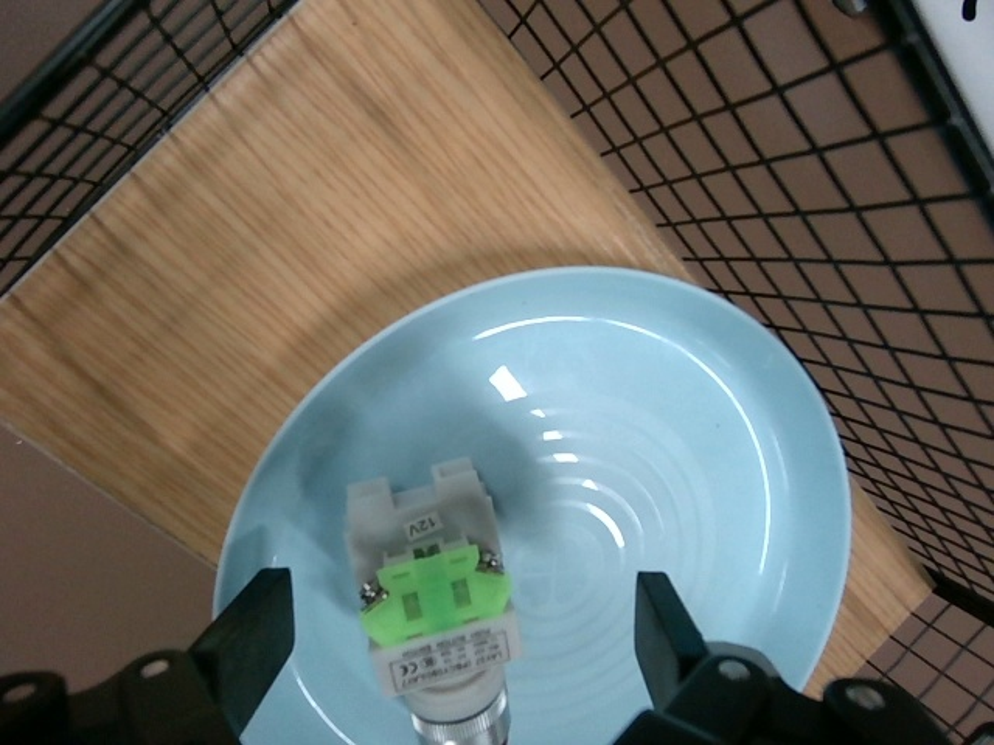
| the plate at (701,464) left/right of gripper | Right |
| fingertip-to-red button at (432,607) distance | 0.021 metres |
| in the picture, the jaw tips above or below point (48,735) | Above |
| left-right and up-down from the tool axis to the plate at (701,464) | Right by 0.072 metres, up by 0.034 metres |
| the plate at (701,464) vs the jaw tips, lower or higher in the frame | Higher |
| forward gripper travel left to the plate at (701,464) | 0.024 metres |
